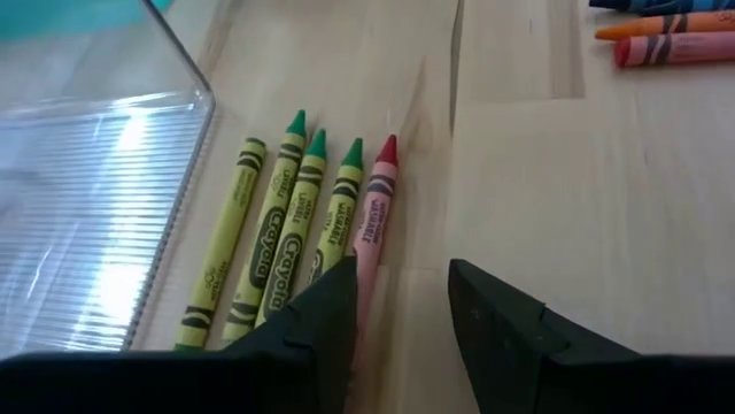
Input: Someone facing the camera is told to glance toward the red crayon near column 682, row 47. With 12 o'clock straight ahead, should they glance nearer 3 o'clock or 9 o'clock?
Output: 9 o'clock
Input: Which way, right or left, is the correct direction to pan the camera to centre the orange crayon near column 701, row 22?
Output: right
